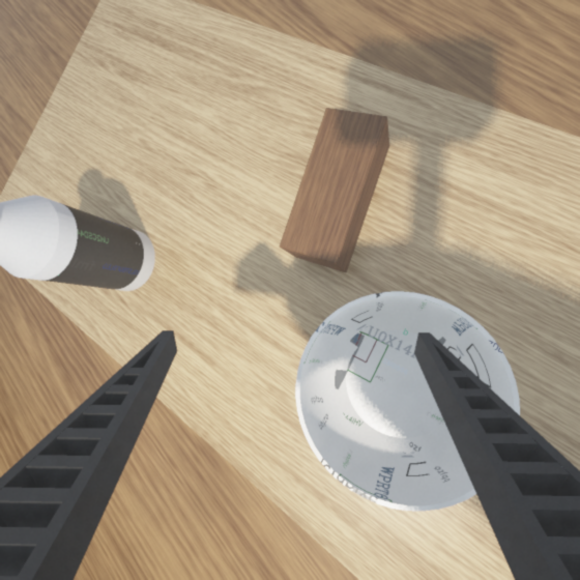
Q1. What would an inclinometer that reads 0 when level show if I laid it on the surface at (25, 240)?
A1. 58 degrees.

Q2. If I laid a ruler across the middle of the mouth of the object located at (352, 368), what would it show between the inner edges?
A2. 118 millimetres.

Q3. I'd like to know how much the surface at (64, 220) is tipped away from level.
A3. 90 degrees.

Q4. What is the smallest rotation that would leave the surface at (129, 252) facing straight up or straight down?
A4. 90 degrees.

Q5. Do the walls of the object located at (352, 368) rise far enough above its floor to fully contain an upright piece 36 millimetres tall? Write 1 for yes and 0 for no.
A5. 1

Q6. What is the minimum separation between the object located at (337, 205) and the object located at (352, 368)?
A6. 30 millimetres.

